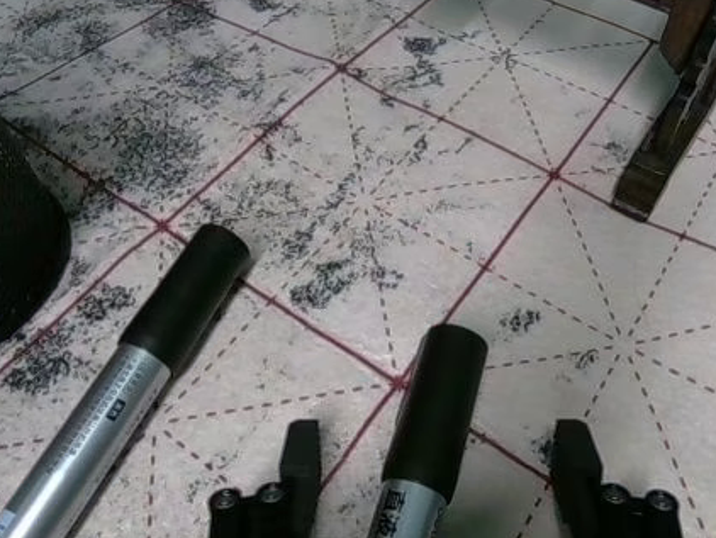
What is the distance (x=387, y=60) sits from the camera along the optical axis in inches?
11.05

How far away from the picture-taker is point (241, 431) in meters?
0.19

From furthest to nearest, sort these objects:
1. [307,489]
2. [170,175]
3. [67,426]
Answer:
[170,175]
[67,426]
[307,489]

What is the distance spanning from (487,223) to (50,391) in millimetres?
146

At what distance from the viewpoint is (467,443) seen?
187mm

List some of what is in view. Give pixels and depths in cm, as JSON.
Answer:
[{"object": "marker", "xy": [428, 445], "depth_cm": 17.0}]

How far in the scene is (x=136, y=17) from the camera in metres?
0.31

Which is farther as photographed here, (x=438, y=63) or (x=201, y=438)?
(x=438, y=63)

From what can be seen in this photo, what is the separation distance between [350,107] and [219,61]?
0.06 meters

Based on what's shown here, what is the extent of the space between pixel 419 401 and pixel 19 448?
11.2 cm

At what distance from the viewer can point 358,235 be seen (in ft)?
0.75

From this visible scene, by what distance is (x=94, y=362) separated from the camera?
0.679 feet

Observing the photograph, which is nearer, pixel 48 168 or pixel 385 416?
pixel 385 416

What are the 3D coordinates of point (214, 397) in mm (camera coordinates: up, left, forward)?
(-37, 41, 199)

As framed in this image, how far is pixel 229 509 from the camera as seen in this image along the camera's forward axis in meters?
0.14

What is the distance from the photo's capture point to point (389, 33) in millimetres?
292

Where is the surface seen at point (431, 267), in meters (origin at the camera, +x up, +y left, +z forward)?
(0.001, -0.025, 0.220)

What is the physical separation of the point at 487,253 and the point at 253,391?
8.7cm
